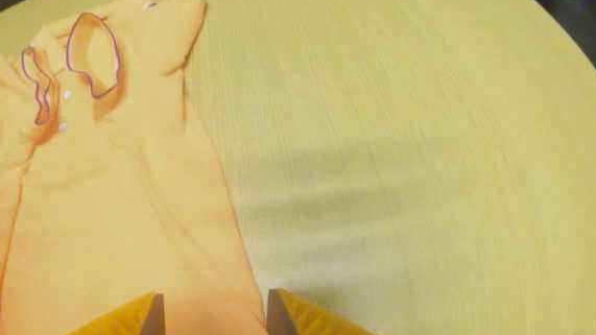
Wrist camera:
Of the two, the spot at (198, 5) and the table @ (428, 136), which one is farther back? -> spot at (198, 5)
What is the range offset of the spot at (355, 167) behind the spot at (189, 263)? In m, please. Leave out the unit. -> 0.035
Quick check: how far is the spot at (189, 263) from the table @ (428, 136)? In m, please. Leave out the unit. -> 0.191
